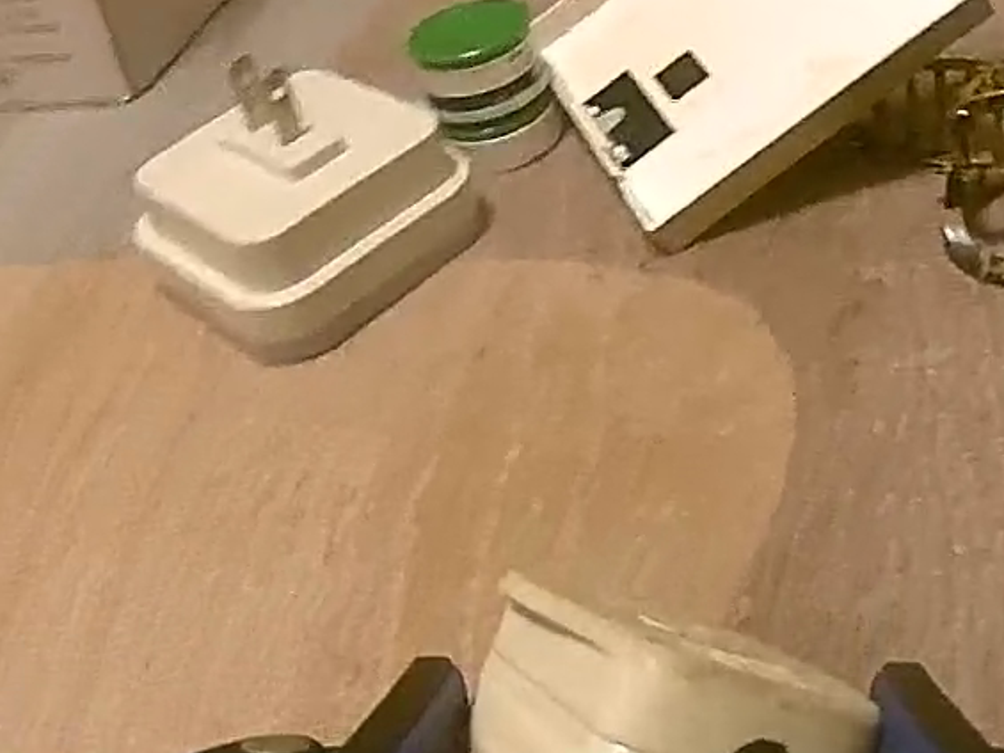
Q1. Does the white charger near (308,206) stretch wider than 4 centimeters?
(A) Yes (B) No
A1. (A) Yes

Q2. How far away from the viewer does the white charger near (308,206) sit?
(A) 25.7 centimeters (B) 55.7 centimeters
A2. (A) 25.7 centimeters

